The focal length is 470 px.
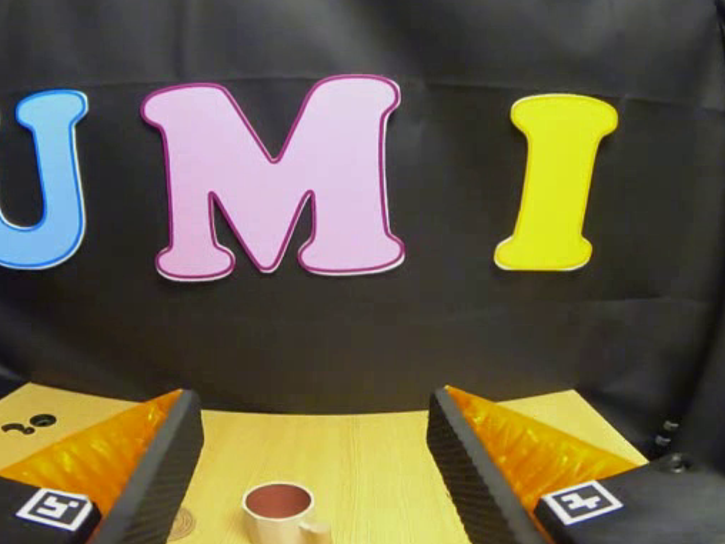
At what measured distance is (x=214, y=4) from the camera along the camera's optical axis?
485mm

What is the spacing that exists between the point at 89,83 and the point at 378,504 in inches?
29.30

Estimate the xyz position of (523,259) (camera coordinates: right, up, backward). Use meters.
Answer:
(0.234, 0.014, -0.643)

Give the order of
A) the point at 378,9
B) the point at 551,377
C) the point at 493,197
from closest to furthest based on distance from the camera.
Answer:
1. the point at 378,9
2. the point at 493,197
3. the point at 551,377

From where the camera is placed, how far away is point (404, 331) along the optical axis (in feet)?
2.22

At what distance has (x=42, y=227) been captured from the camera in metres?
0.58

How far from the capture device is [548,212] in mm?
618

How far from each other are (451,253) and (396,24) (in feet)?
1.18

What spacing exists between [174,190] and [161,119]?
11.2 cm

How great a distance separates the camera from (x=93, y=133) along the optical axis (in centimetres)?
53.9

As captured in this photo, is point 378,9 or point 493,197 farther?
point 493,197

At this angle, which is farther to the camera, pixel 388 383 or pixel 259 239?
pixel 388 383

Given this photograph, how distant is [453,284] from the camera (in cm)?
65.2

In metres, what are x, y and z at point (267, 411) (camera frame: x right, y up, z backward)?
(-0.151, -0.273, -0.735)

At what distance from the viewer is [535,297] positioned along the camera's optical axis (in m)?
0.67

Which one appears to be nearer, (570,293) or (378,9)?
(378,9)

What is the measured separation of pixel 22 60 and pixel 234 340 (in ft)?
1.96

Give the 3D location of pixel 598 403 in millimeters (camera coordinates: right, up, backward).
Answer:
(451, -303, -769)

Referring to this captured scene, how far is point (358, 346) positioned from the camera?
2.241ft

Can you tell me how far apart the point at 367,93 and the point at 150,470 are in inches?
21.67

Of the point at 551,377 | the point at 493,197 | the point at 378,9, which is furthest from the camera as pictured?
the point at 551,377

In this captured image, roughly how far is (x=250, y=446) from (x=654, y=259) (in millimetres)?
720

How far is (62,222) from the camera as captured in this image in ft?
1.90
